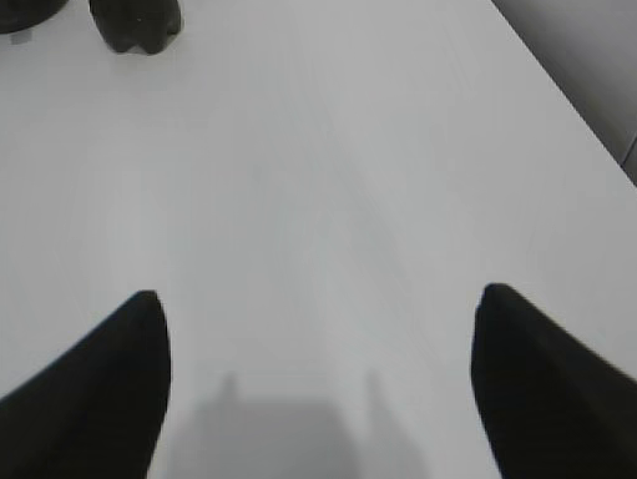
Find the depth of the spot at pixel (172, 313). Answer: 28.5 cm.
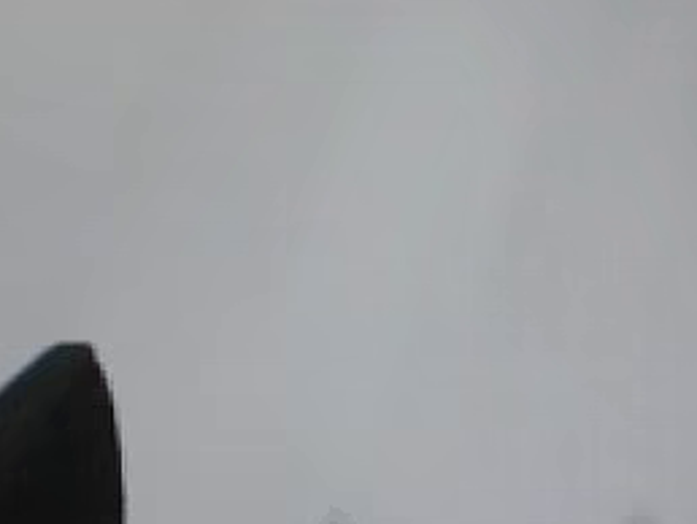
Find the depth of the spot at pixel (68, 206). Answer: 31.3 cm.
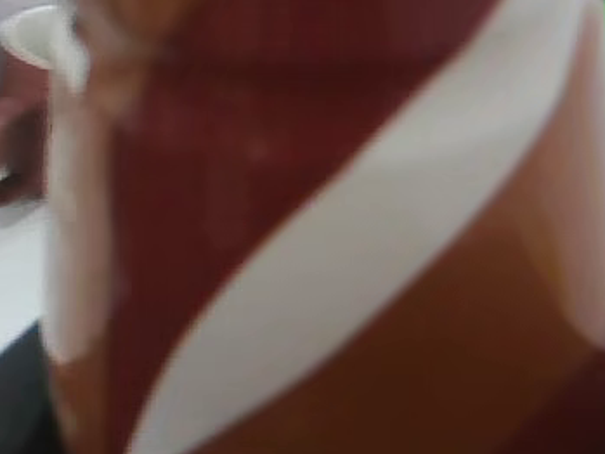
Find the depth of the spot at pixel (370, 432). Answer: 7.3 cm.
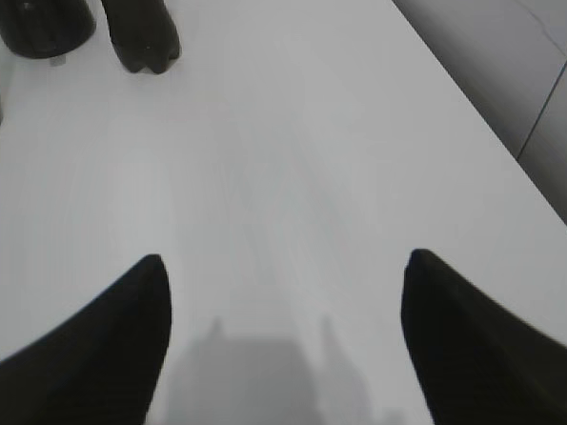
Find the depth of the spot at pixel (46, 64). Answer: 39.4 cm.
